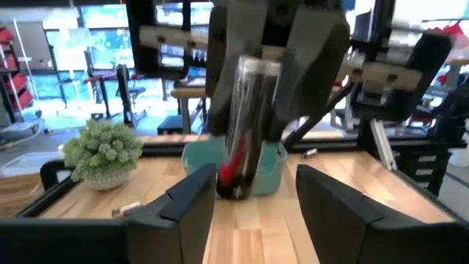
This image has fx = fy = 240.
* **the copper-topped cylindrical battery near (258, 70) tip-to-tip length:** 4.6 cm
* **the copper-topped cylindrical battery near (258, 70) vs the teal bin near (202, 152) nearer:** the copper-topped cylindrical battery
